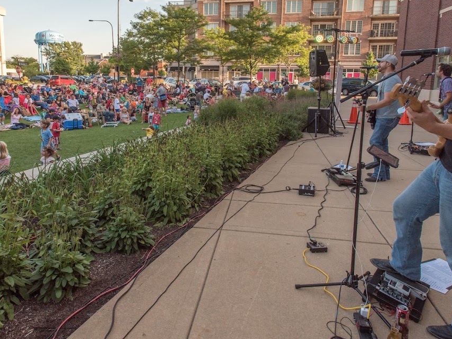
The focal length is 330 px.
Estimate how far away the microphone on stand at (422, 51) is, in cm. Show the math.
Edge pixels: (400, 54), (450, 50)
Physical size ≈ 39.7 cm
Size in pixels = √((450 - 400)² + (54 - 50)²) = 50 px
Distance from the camera = focal length × physical size / size in pixels = 330 × 39.7 / 50 = 262.0 cm
